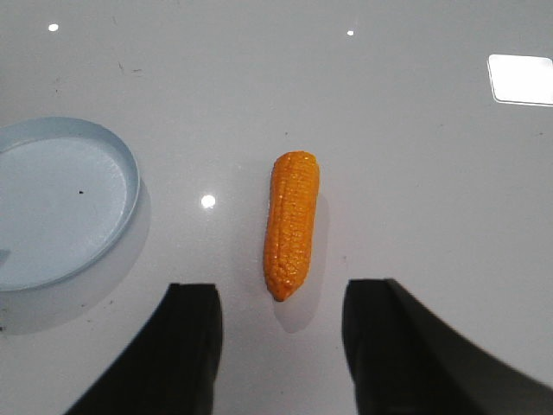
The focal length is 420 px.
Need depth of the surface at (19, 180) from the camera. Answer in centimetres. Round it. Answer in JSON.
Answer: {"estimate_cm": 42}
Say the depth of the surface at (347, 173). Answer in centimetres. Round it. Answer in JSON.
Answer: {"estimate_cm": 42}
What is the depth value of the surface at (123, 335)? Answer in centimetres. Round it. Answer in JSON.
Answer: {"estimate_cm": 34}
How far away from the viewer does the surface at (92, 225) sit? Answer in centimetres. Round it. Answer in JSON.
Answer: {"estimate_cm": 40}
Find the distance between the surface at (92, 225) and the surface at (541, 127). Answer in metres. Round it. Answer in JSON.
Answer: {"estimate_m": 0.46}
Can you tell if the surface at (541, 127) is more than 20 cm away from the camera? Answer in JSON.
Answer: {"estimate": true}
